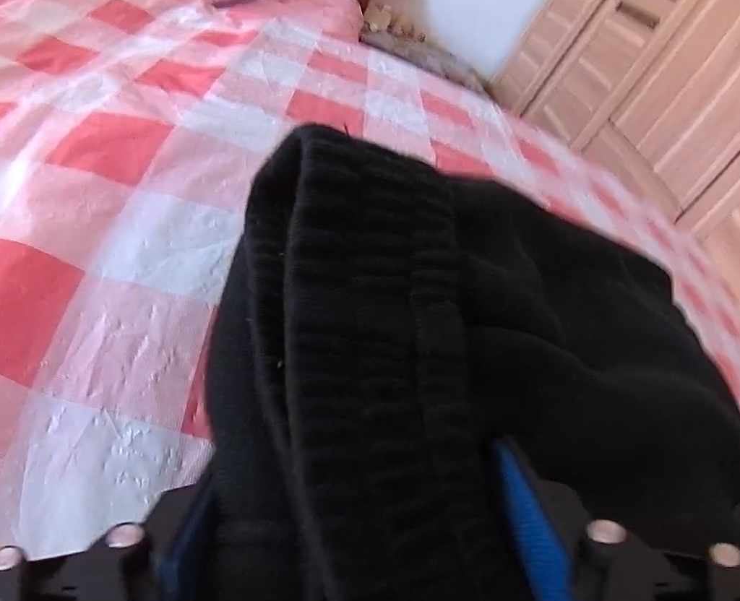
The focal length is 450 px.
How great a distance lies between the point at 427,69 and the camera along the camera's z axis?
4.215 ft

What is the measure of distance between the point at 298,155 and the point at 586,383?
10.7cm

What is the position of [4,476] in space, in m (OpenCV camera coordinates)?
(-0.115, 0.052, 0.096)

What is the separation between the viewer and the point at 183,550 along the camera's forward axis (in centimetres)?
6.7

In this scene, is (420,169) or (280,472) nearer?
(280,472)

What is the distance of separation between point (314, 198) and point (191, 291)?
95mm

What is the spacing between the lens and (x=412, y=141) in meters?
0.335

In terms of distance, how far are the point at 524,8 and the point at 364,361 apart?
6.261ft

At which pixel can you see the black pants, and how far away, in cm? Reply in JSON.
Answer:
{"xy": [442, 366], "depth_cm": 9.8}

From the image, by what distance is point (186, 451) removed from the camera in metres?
0.133

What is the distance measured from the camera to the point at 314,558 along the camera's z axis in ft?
0.227

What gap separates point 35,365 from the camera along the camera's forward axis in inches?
4.82

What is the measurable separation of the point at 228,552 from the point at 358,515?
0.029 meters

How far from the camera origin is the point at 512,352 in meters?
0.120

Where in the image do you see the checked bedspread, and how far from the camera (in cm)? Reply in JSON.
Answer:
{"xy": [9, 294], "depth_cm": 13.1}

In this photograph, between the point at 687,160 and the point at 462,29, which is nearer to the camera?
the point at 687,160

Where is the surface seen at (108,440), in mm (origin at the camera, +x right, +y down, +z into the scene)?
(-85, 44, 122)

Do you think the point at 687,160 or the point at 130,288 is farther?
the point at 687,160

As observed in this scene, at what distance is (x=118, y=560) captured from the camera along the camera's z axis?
57mm
